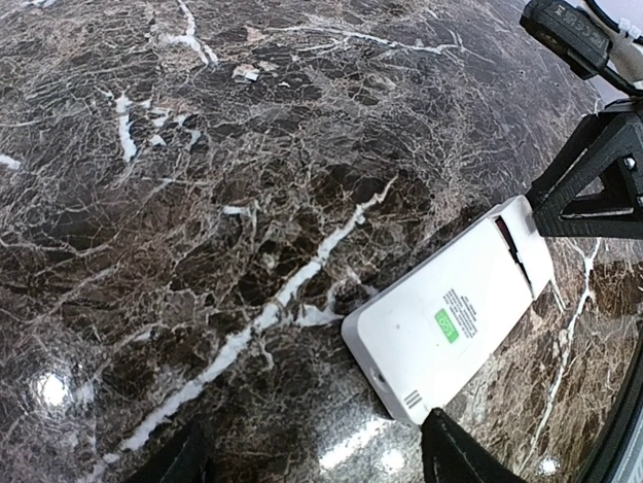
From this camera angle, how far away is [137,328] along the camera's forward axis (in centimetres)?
11.5

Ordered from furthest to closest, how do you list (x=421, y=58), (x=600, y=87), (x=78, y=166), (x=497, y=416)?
(x=600, y=87), (x=421, y=58), (x=497, y=416), (x=78, y=166)

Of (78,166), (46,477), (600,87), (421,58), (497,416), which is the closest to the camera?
(46,477)

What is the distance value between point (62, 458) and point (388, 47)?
29.6cm

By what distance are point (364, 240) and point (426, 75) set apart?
149 mm

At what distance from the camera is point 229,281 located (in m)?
0.13

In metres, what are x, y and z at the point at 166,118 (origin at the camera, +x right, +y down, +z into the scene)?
(-0.072, -0.057, 0.146)

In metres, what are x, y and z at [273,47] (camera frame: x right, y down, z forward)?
(-0.028, -0.114, 0.186)

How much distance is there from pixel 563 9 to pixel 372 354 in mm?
196

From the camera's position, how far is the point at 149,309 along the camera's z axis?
0.12m

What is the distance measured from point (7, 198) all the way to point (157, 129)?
7.6cm

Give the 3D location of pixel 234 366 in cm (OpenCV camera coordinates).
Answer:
(-3.2, 4.6, 12.3)

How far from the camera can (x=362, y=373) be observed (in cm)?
14.0

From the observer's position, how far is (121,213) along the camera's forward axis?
0.413ft

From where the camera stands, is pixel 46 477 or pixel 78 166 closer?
pixel 46 477

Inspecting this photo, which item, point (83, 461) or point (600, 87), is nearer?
point (83, 461)

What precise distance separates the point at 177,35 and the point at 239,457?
211 millimetres

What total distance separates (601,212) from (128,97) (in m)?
0.28

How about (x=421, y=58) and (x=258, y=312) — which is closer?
(x=258, y=312)

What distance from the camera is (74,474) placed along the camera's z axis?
0.282ft

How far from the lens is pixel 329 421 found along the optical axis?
12.8 cm

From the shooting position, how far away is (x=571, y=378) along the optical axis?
18.7 centimetres

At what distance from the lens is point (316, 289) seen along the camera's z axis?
145mm
